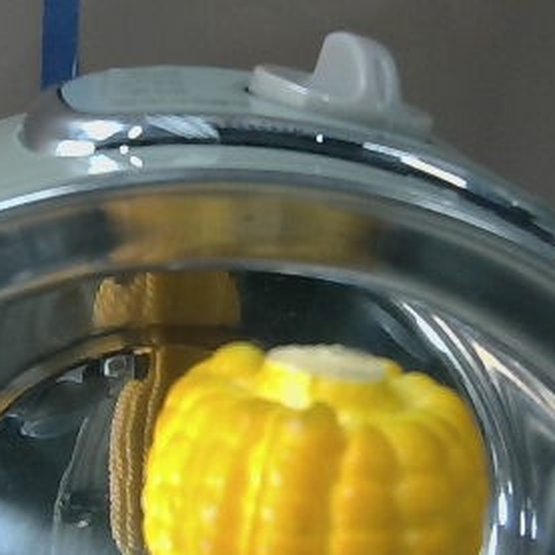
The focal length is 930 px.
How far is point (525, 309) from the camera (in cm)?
15.9
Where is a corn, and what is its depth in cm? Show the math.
Pixel: (317, 497)
Endpoints: (147, 547), (477, 547)
Size in pixels = 477 - 147 = 330 px
Physical size ≈ 4.7 cm
Depth = focal length × physical size / size in pixels = 930 × 4.7 / 330 = 13.2 cm
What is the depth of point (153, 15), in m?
0.266
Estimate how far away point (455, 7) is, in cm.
27.6
